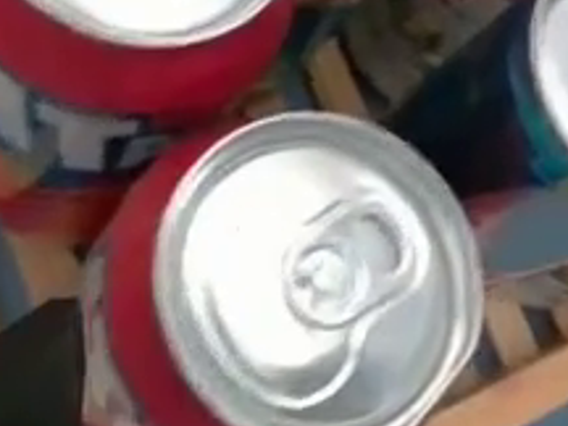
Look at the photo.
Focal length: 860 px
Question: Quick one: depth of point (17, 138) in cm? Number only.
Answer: 16.2

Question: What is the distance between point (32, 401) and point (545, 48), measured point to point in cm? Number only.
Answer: 11.0

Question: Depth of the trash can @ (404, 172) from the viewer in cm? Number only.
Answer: not in frame

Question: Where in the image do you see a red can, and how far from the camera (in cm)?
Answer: (287, 287), 13.0 cm

